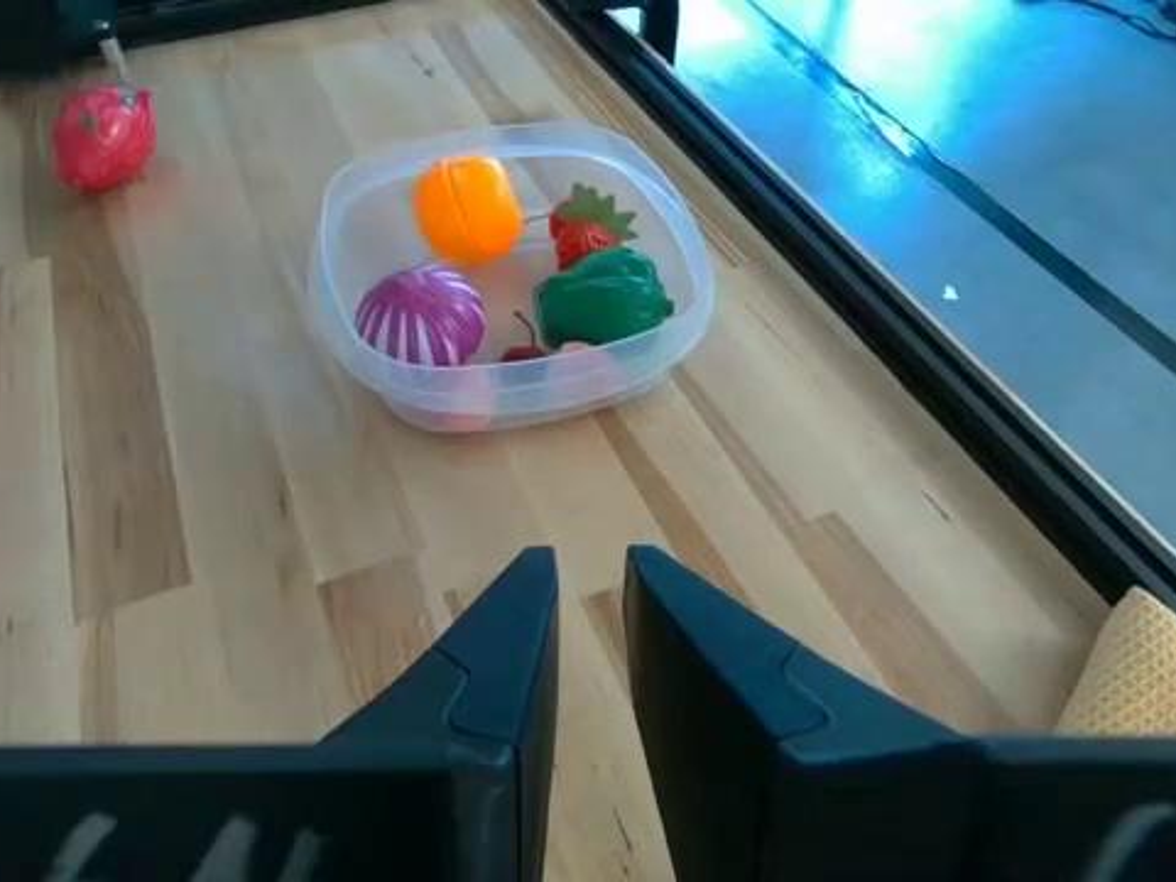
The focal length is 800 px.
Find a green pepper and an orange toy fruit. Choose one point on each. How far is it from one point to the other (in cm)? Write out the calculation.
Green pepper: pixel (603, 305), depth ≈ 34.3 cm
Orange toy fruit: pixel (464, 197), depth ≈ 37.2 cm
Offset across the image ≈ 8.4 cm
Depth offset = 37.2 - 34.3 = 2.9 cm
Distance = sqrt(offset across the image^2 + depth offset^2) = sqrt(8.4^2 + 2.9^2) = 8.9 cm
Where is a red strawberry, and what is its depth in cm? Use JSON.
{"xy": [589, 236], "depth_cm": 37.5}
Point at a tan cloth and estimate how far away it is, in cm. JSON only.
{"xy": [1155, 689], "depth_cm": 25.3}
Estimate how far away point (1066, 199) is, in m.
1.96
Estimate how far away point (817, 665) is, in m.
0.07
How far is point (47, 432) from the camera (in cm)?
35.0
